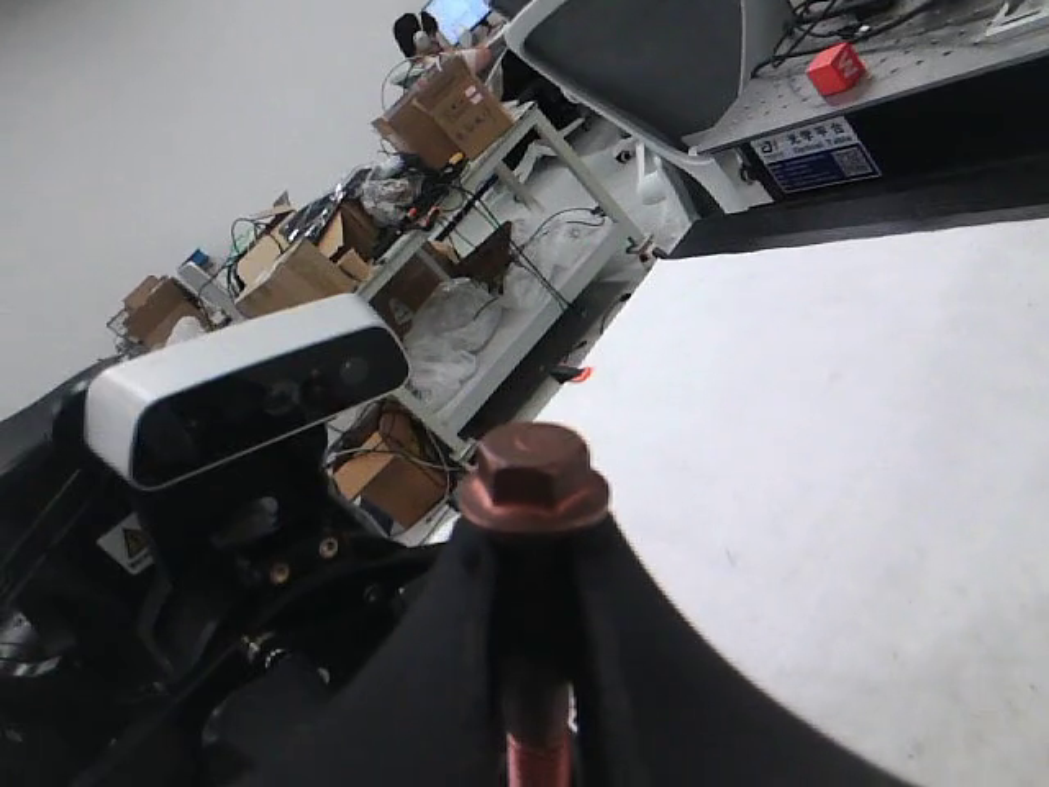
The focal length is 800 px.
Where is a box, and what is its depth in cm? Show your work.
Position in the image: (449, 115)
Opposite edges: (412, 151), (484, 86)
Apparent size = sqrt((484 - 412)^2 + (151 - 86)^2) = 97 px
Actual size: about 26.7 cm
Distance = focal length * actual size / apparent size = 800 * 26.7 / 97 = 220.2 cm
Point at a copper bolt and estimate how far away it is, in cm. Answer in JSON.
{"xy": [533, 482], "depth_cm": 10.0}
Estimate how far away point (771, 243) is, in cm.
73.9
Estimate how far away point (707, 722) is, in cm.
7.3
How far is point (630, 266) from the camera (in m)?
2.59
